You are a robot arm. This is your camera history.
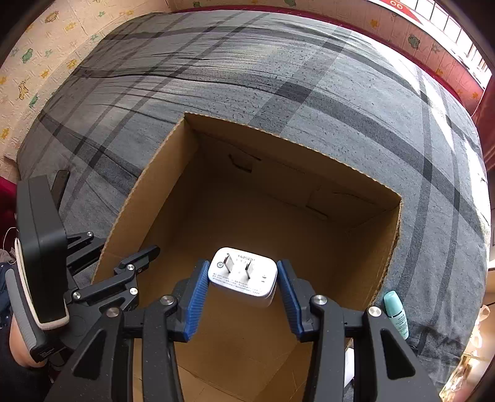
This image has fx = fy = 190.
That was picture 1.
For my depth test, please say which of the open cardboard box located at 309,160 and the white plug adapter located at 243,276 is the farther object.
open cardboard box
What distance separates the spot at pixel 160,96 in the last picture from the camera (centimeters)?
34.4
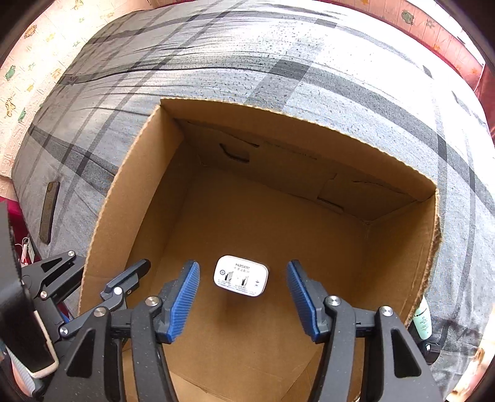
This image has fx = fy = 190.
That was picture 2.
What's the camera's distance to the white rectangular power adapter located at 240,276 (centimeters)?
14.5
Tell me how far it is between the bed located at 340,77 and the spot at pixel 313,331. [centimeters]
35.2
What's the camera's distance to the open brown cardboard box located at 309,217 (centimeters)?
19.4
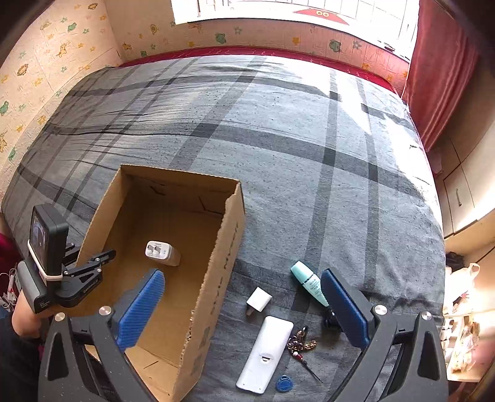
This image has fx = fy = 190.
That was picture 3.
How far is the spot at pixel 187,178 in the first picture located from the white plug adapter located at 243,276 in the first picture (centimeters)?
14.6
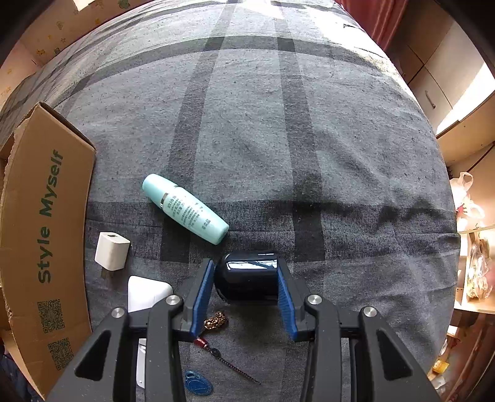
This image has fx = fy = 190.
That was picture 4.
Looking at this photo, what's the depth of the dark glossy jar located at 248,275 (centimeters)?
11.0
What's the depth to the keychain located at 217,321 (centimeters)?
14.2
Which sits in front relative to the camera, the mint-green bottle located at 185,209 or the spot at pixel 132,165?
mint-green bottle located at 185,209
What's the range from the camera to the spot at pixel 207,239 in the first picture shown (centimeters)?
24.1
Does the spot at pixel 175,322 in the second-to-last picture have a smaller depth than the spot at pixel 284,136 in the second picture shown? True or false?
False
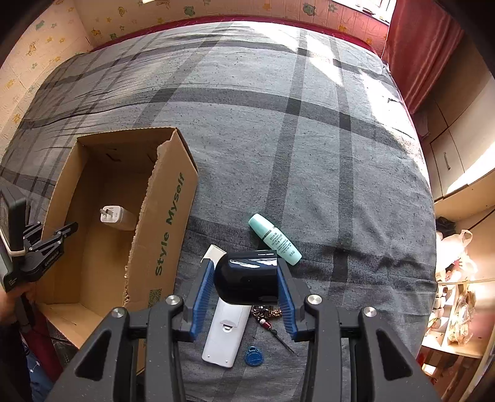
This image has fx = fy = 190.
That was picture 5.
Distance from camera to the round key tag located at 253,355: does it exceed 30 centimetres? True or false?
False
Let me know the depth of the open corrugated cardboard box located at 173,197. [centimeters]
21.6
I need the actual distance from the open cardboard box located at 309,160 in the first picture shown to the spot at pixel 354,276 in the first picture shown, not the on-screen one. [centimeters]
11.2
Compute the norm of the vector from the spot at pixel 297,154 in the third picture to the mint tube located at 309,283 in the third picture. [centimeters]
26.7
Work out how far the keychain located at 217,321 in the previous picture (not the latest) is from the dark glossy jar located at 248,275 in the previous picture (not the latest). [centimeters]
6.9
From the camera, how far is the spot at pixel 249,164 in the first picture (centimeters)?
20.4
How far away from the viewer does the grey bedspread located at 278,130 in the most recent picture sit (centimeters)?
32.4
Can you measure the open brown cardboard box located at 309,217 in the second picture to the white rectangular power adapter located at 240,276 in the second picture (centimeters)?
9.9
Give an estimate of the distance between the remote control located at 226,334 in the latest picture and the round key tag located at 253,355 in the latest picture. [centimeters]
5.3
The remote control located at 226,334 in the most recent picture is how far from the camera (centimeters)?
22.0
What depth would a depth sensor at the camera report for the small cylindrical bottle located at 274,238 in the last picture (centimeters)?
24.8
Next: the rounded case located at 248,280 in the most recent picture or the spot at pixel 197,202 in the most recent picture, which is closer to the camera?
rounded case located at 248,280 in the most recent picture
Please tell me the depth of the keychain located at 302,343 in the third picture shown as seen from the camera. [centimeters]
23.7
